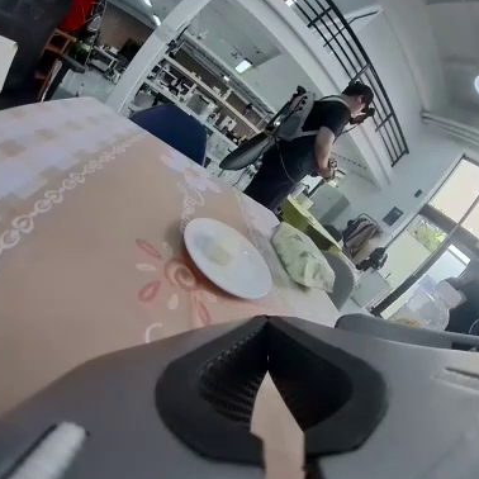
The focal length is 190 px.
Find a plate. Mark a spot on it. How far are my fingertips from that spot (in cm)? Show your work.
Where the fingertips would meet: at (280, 312), depth ≈ 11.0 cm
Plate: at (226, 259), depth ≈ 26.8 cm
Ahead = object depth - fingertip depth = 26.8 - 11.0 = 15.8 cm
Right of the fingertips ≈ -6.7 cm
Down from the fingertips ≈ -0.3 cm
Straight-line distance = √(ahead² + right² + down²) = √(15.8² + (-6.7)² + (-0.3)²) = 17.2 cm
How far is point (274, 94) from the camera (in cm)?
353.0
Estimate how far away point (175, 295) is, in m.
0.164
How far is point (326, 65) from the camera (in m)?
2.404
